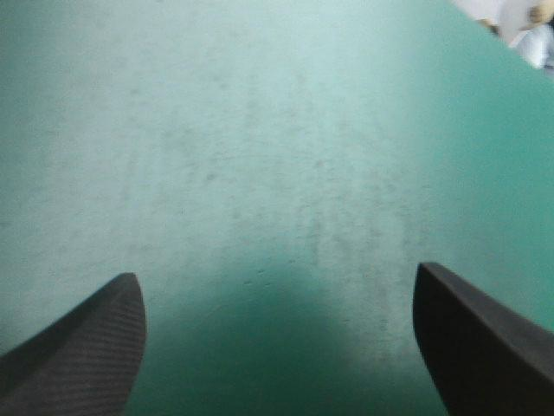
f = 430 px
is the point at [323, 48] further away than 18cm from cam
A. Yes B. No
Answer:
A
is the point at [22, 165] further away than 38cm from cam
A. No B. Yes
Answer:
A
is the point at [310, 321] further away than 50cm from cam
A. Yes B. No
Answer:
B
is the point at [338, 36] further away than 92cm from cam
A. Yes B. No
Answer:
B
is the point at [377, 25] further away than 80cm from cam
A. Yes B. No
Answer:
B
is the point at [47, 40] further away than 17cm from cam
A. No B. Yes
Answer:
B
If you measured straight from the point at [310, 321] to the point at [323, 48] with a ruler, what would you get?
A. 13.9cm B. 103.5cm C. 27.1cm D. 53.0cm
Answer:
C
What's the depth to the point at [269, 150]?
A. 35.8cm B. 23.0cm
Answer:
A
